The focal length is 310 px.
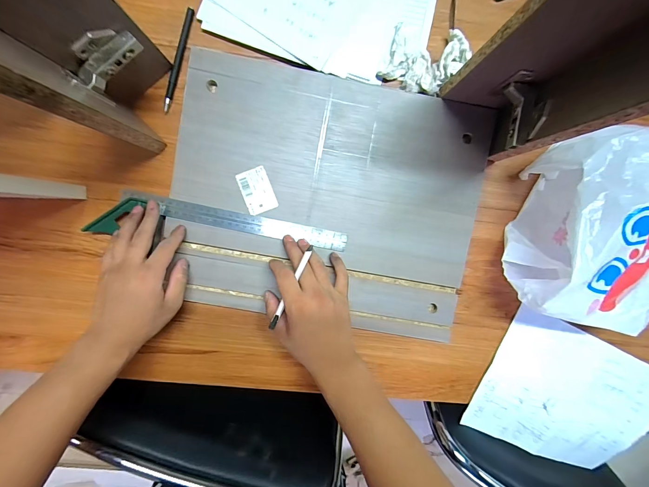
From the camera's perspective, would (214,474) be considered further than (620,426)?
No

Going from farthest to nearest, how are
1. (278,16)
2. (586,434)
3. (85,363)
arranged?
1. (586,434)
2. (278,16)
3. (85,363)

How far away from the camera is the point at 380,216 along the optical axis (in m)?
0.425

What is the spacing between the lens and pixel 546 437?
0.484 m

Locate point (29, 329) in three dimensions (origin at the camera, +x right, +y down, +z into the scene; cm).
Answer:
(-42.1, 12.3, 44.1)

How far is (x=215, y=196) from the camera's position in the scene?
0.413m

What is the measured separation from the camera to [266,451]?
1.498ft

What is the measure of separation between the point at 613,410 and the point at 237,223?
0.644 meters

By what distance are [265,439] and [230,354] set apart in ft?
0.469

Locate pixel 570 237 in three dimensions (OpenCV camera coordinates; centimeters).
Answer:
(27.7, -0.7, 34.8)

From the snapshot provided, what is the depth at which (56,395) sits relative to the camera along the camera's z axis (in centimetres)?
28.7

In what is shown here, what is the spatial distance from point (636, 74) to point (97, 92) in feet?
1.614

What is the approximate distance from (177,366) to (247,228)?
8.88 inches

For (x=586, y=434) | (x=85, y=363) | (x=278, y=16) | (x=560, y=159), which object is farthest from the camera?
(x=586, y=434)

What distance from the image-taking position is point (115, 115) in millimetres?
368

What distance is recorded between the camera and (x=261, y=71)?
407 millimetres

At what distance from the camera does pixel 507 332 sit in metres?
0.467

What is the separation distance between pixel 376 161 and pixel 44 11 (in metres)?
0.355

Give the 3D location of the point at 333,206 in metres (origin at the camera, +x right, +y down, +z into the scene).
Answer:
(0.012, -0.051, 0.423)

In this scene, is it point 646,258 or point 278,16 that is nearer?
point 646,258

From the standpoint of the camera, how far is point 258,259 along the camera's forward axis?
43.7 cm

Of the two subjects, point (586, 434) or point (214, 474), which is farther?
point (586, 434)

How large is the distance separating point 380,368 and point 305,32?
47.9 cm
